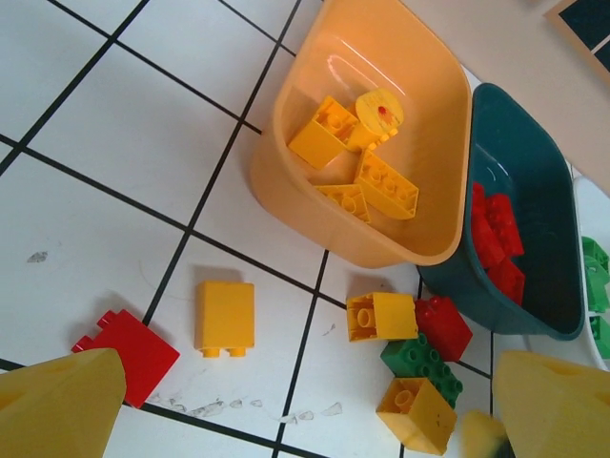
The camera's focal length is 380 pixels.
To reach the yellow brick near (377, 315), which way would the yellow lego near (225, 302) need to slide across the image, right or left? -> Right
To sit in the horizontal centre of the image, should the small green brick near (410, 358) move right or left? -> Left
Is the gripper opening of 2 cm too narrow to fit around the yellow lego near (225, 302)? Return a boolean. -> True
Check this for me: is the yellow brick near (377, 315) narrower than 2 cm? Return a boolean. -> False
